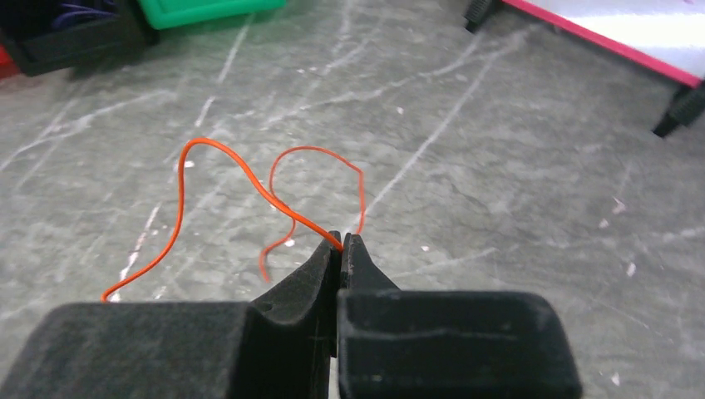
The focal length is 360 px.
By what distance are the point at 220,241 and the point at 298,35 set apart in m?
0.19

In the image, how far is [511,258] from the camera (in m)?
0.24

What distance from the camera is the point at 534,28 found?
28.4cm

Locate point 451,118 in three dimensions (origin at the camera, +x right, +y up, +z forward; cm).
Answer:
(7.0, 6.0, 27.3)

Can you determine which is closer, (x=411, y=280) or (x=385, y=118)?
(x=411, y=280)

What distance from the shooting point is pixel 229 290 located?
0.26 metres

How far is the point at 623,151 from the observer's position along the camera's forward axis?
0.25 m

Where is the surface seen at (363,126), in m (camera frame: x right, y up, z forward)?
(0.004, 0.056, 0.282)

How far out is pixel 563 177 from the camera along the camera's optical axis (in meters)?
0.25

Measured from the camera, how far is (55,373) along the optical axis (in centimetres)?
3.0

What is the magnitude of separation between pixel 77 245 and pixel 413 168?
27.8 cm

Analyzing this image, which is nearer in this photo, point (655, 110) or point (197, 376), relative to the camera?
point (197, 376)

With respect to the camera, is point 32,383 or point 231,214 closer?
point 32,383

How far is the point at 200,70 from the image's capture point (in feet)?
1.06

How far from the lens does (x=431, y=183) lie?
26.2cm

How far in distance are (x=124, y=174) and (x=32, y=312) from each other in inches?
4.99

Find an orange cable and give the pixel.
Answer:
[237, 160]

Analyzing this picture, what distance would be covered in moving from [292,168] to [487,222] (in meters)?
0.15
